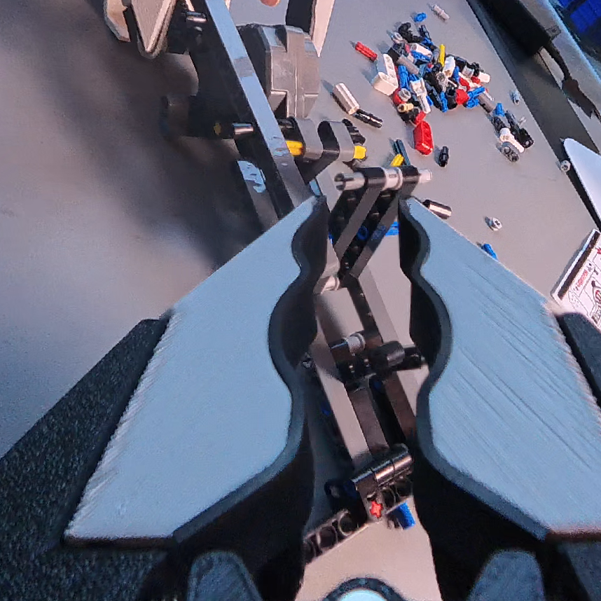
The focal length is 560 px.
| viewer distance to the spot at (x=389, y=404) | 18 cm |
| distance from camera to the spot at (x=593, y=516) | 6 cm |
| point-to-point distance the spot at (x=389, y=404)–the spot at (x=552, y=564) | 12 cm |
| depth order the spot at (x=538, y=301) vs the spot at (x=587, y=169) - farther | the spot at (x=587, y=169) |
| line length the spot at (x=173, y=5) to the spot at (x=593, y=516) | 17 cm |
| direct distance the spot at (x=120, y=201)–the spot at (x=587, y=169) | 43 cm |
